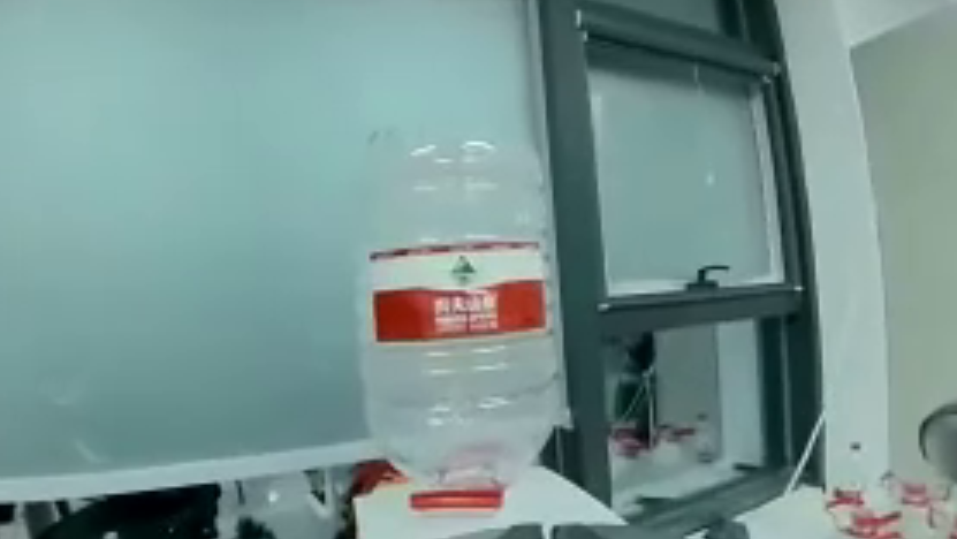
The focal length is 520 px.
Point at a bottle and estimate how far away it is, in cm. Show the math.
Pixel: (457, 309)
Edges: (461, 143), (461, 506)
Span in pixels = 506 - 143 = 363 px
Actual span ~ 39.9 cm
Depth = focal length * actual span / span in pixels = 520 * 39.9 / 363 = 57.2 cm
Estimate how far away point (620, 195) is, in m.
1.417
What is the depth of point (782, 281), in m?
1.664
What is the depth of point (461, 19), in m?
1.256
